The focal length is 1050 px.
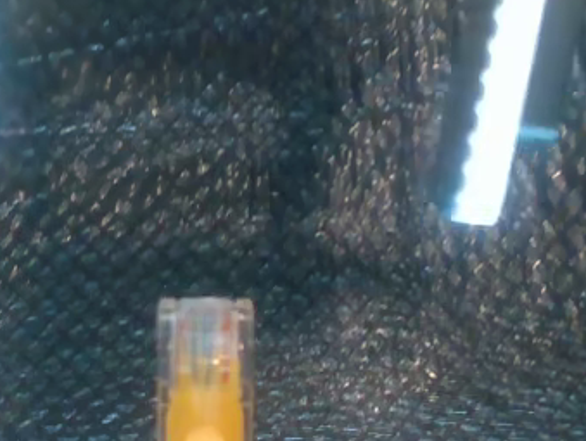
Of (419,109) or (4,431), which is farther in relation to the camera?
(419,109)

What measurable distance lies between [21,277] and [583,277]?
9.60 inches

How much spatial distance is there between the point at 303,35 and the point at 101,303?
150 millimetres

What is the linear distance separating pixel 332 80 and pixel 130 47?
0.300ft

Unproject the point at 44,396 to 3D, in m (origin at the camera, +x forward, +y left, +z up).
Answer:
(0.443, 0.107, -0.076)

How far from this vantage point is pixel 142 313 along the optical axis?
0.452m

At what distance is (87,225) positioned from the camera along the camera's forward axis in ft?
1.501

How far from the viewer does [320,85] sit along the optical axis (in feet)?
1.560

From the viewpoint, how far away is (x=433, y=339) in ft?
1.502

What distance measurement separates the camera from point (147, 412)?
443 millimetres

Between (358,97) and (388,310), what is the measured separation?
0.096 meters

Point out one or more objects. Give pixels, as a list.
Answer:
- plug (203, 346)

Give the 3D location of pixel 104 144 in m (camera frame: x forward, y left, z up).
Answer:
(0.464, 0.083, 0.034)

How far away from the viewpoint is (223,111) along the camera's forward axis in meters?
0.471

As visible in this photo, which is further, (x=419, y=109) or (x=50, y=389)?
(x=419, y=109)

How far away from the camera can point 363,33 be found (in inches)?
18.93

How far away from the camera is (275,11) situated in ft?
1.576
